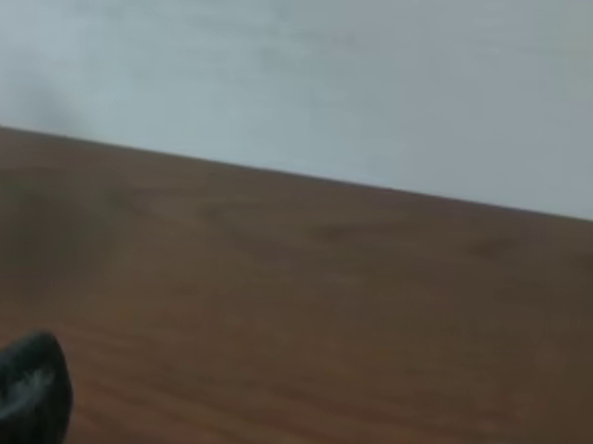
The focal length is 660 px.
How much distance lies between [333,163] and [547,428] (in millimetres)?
351

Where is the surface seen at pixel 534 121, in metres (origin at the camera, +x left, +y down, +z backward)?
(-0.218, -0.092, -0.579)

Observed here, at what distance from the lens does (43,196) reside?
2.024ft

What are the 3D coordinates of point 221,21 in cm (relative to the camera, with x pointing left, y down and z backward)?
(7.0, -19.1, -62.6)

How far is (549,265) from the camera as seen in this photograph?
531 millimetres

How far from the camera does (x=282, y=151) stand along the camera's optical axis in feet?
2.193

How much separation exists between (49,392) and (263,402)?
1.014 feet

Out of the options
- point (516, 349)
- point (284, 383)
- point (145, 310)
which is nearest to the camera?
point (284, 383)

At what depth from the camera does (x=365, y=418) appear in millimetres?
383

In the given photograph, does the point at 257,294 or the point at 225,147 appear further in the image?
the point at 225,147

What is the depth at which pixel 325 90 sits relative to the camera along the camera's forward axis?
2.054 feet

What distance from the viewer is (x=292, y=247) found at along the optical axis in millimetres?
547

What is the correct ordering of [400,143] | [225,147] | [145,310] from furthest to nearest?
[225,147]
[400,143]
[145,310]

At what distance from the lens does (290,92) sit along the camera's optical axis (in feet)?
2.091

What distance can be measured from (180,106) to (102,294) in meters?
0.255

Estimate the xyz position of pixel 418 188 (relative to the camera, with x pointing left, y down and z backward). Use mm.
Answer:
(-121, -33, -643)

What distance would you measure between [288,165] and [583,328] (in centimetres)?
33.1

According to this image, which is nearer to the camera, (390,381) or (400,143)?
(390,381)

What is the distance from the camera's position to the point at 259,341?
44.4 centimetres

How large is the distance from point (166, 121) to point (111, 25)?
106 millimetres

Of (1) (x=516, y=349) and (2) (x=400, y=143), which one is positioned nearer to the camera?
(1) (x=516, y=349)

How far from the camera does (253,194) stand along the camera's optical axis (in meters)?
0.633

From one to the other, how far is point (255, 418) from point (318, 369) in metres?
0.054
